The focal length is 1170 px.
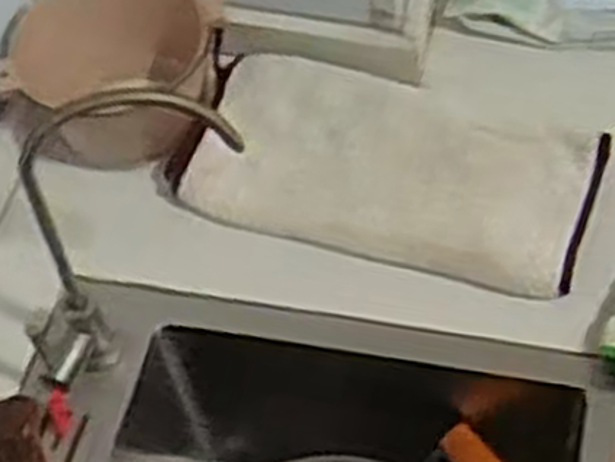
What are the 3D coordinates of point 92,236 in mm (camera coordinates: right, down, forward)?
(-158, 4, 870)

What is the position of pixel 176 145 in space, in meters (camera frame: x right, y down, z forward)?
(-0.099, -0.065, 0.891)

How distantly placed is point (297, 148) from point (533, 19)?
0.749 feet

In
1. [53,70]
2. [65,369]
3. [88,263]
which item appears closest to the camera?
[65,369]

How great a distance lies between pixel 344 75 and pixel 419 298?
0.196m

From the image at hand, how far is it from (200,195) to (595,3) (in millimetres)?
358

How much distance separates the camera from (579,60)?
0.930 m

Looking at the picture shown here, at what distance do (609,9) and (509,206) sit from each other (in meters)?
0.211

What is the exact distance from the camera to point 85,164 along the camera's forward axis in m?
0.905

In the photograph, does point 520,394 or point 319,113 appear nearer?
point 520,394

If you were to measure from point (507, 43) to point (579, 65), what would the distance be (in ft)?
0.197

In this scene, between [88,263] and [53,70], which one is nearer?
[88,263]

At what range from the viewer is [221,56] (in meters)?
0.934

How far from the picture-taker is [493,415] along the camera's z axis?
814 mm

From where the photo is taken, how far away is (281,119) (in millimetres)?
889

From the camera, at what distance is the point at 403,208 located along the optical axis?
850mm

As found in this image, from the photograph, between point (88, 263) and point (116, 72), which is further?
point (116, 72)

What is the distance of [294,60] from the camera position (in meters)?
0.916

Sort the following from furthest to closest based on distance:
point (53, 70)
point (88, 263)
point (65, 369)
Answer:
point (53, 70)
point (88, 263)
point (65, 369)

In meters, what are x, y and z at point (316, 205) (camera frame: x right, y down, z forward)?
(0.006, -0.019, 0.853)

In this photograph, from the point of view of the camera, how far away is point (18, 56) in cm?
93.6

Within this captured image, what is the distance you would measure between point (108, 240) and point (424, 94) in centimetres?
26.7

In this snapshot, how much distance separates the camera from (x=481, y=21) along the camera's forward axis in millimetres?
945
